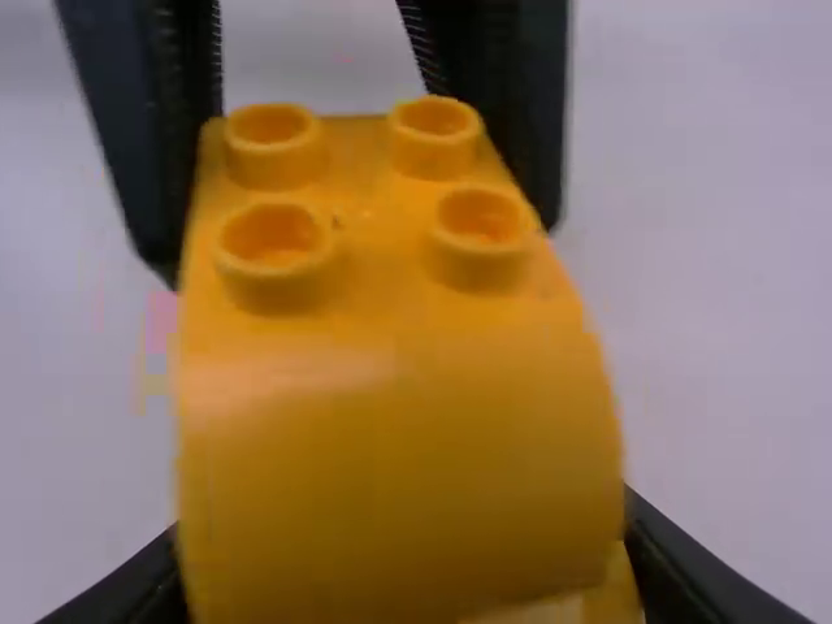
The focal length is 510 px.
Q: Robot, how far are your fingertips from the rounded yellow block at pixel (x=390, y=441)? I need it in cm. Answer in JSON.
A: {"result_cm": 6.4}
